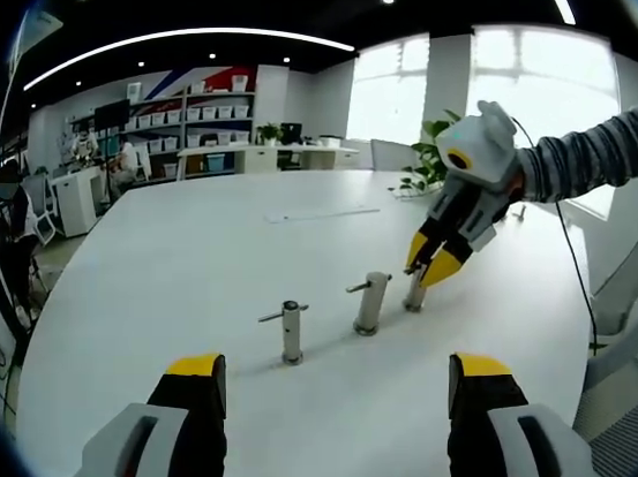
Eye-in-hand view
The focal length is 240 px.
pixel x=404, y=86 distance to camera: 3.01 m
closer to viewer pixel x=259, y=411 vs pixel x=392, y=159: Pixel x=259, y=411
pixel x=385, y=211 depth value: 0.62 m
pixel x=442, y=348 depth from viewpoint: 0.21 m
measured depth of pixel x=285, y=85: 4.80 m
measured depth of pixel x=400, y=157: 1.47 m
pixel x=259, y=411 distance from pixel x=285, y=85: 5.96 m
